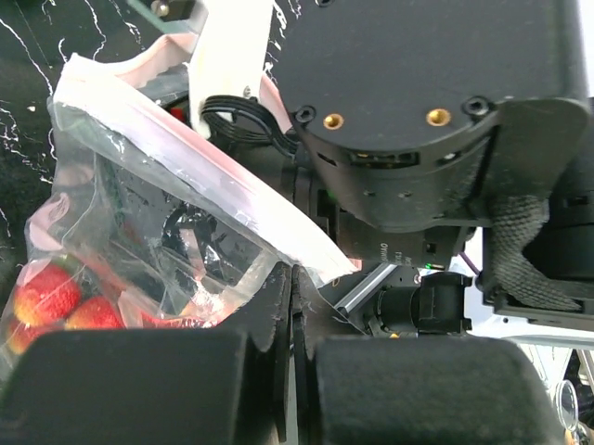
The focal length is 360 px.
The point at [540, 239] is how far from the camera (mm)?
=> 131 millimetres
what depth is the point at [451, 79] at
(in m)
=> 0.073 metres
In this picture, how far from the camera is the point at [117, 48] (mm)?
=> 350 millimetres
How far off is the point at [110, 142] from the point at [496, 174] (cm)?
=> 12.5 centimetres
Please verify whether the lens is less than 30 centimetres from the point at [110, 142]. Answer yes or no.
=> yes
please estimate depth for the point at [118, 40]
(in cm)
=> 35.2 centimetres
